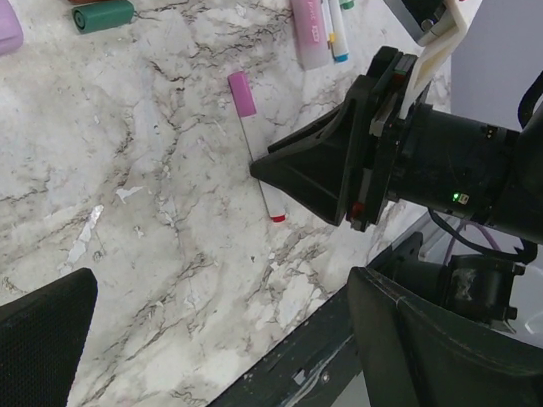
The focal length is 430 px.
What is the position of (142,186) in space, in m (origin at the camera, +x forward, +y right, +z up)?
(0.256, -0.078, 0.010)

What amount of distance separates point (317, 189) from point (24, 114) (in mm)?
186

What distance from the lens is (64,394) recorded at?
0.380ft

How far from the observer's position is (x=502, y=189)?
0.239 meters

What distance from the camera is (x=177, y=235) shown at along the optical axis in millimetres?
281

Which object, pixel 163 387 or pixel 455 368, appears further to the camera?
pixel 163 387

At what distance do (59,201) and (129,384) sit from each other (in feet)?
0.405

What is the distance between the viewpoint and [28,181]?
0.202 m

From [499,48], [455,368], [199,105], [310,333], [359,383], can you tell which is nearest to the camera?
[455,368]

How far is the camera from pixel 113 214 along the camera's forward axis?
0.241 meters

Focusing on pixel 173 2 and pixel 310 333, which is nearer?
pixel 173 2

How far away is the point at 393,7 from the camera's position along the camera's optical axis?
215mm

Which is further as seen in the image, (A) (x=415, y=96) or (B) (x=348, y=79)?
(B) (x=348, y=79)

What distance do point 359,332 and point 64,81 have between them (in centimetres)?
18.3

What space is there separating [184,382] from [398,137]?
0.705ft

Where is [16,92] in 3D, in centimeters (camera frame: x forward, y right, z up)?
(19.5, -11.9, 5.2)

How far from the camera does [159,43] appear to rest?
0.847 feet

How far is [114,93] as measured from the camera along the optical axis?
23.7cm

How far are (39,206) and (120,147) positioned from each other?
0.185ft

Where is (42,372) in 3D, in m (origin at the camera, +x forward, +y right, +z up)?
(0.103, -0.057, -0.042)

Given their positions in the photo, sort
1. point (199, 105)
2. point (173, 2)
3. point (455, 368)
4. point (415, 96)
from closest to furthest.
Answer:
1. point (455, 368)
2. point (415, 96)
3. point (173, 2)
4. point (199, 105)

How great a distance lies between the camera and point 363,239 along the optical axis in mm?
506

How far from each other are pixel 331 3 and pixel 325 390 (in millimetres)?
382
